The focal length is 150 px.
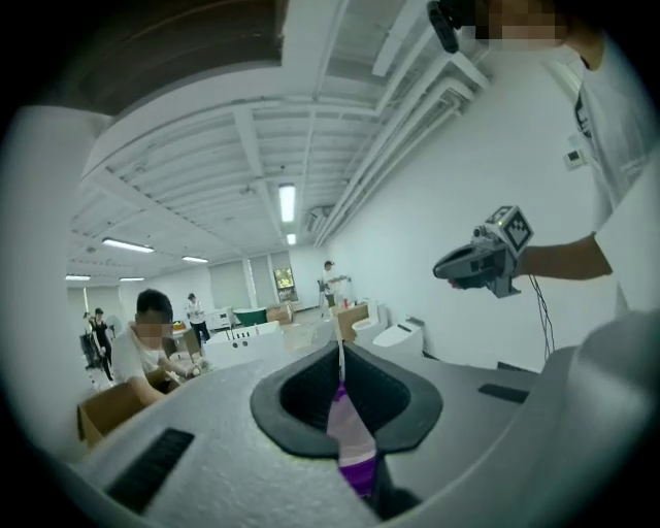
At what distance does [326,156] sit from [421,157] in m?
1.145

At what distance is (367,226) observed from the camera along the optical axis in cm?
283.5

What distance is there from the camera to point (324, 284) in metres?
4.128

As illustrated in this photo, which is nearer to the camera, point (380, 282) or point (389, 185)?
point (389, 185)

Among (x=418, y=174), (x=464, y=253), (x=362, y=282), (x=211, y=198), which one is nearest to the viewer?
(x=464, y=253)

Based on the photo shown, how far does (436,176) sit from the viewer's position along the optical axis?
1274mm

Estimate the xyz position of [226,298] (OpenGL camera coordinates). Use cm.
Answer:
(-368.1, -112.7, -457.9)

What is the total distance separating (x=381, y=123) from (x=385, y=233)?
150.2cm

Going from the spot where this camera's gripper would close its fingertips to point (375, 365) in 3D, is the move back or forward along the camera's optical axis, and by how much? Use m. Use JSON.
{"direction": "back", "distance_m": 0.041}

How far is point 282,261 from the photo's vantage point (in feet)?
15.902

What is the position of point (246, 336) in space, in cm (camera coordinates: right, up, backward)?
(-162.7, -131.7, -249.6)

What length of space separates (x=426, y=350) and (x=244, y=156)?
3.254 m

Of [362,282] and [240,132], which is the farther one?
[362,282]

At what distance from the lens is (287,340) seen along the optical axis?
344.7 centimetres

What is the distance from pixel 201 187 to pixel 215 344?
2686mm

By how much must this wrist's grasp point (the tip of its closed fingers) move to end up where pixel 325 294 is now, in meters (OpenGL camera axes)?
(-0.280, -0.730, -4.008)

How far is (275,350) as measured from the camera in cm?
262.5

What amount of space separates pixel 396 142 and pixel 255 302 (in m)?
5.317

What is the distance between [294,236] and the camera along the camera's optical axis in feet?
13.950

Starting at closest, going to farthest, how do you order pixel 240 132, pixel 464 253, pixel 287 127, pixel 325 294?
1. pixel 464 253
2. pixel 240 132
3. pixel 287 127
4. pixel 325 294

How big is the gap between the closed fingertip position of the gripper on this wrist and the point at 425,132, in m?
1.767

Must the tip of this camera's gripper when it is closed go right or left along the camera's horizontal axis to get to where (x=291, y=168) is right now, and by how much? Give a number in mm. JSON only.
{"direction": "left", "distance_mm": 603}

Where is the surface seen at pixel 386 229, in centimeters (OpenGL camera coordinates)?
(77.7, 55.1, -230.0)

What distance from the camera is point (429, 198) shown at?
143.7 centimetres

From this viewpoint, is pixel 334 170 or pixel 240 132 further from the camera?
pixel 334 170

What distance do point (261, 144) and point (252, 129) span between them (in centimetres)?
36.3

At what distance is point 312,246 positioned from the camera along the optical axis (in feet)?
16.553
